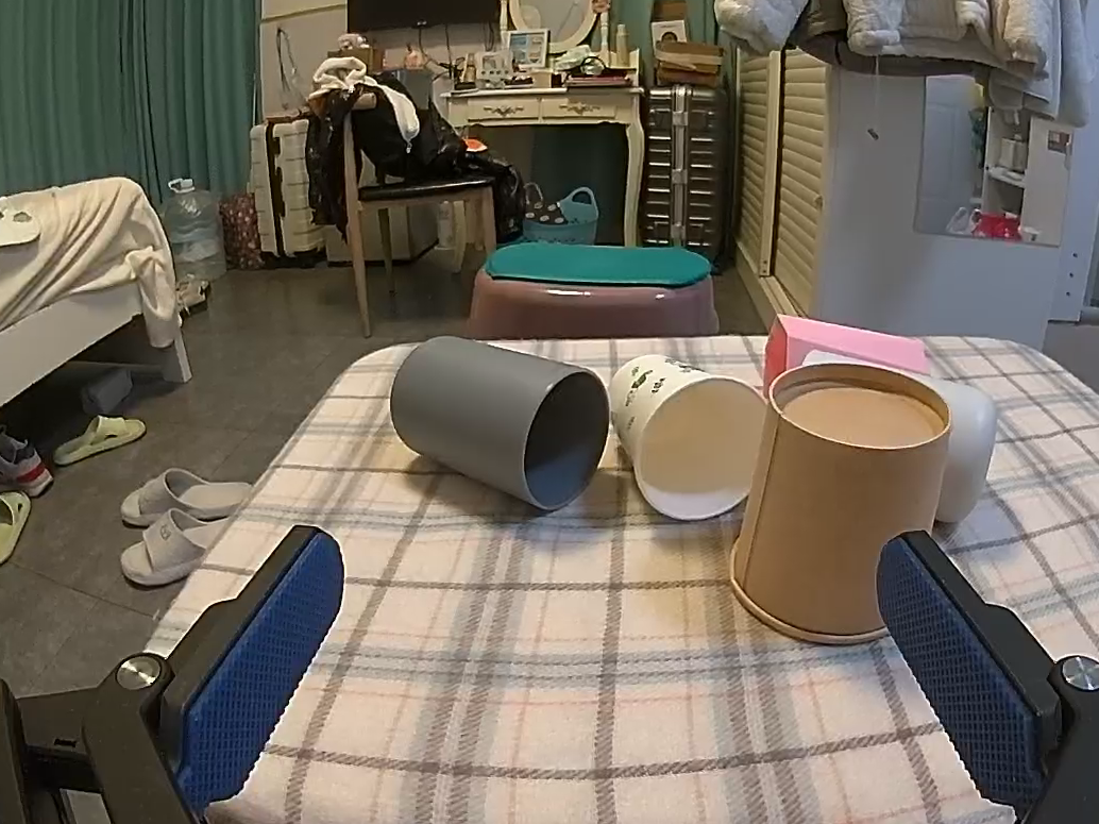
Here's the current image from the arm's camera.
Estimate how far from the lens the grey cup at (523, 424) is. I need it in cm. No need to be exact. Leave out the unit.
29
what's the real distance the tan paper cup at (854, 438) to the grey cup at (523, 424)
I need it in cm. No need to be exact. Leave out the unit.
14
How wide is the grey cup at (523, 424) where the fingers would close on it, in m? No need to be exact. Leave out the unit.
0.07
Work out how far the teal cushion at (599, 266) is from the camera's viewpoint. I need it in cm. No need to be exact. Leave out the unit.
88
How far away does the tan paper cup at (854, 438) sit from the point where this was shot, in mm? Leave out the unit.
220
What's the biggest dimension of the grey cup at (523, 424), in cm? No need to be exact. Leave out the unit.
12
